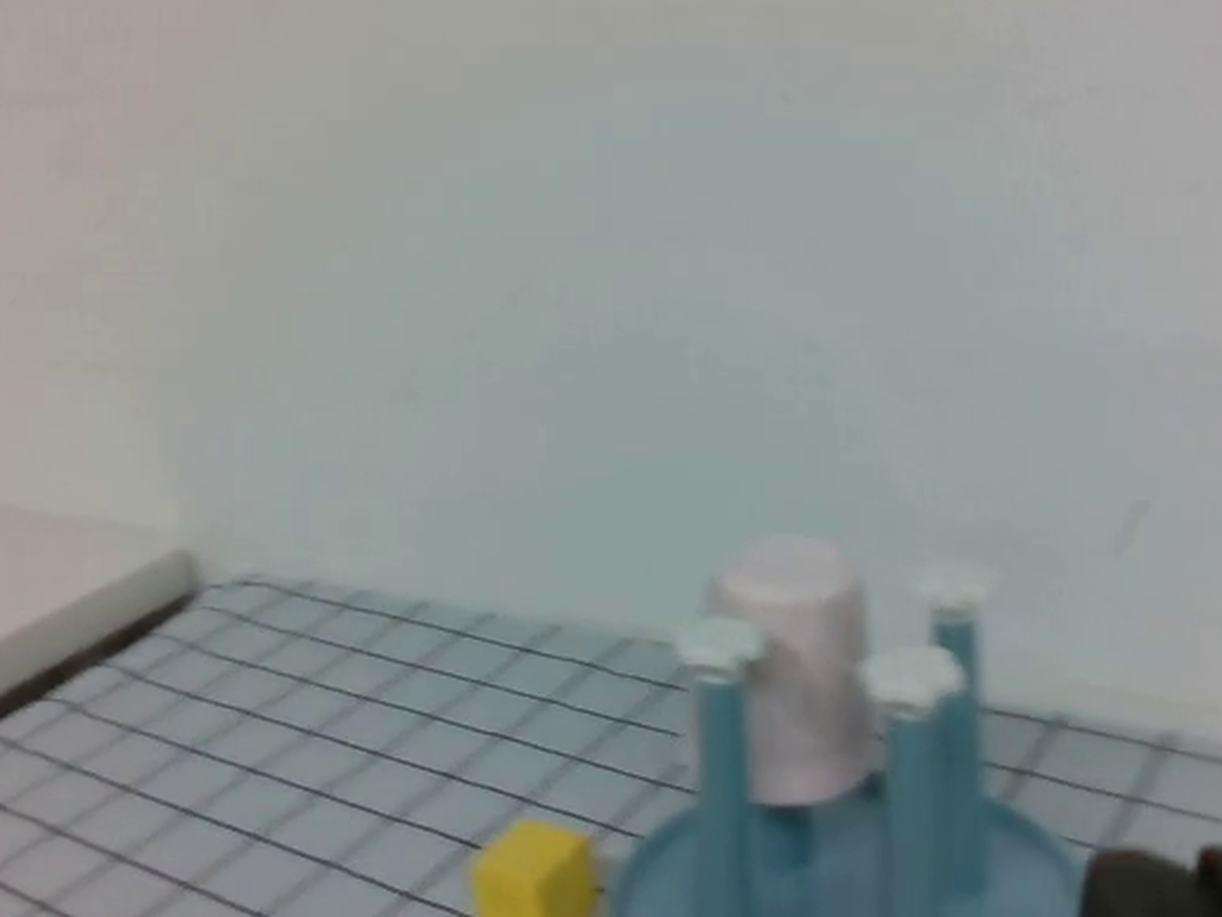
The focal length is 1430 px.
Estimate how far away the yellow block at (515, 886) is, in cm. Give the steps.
Physical span ≈ 4.4 cm
Endpoints: (472, 886), (593, 886)
Span in pixels = 593 - 472 = 121 px
Distance = focal length × physical span / span in pixels = 1430 × 4.4 / 121 = 52.0 cm
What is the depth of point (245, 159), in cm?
69.9
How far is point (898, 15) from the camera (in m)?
0.514
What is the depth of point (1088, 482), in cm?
55.9
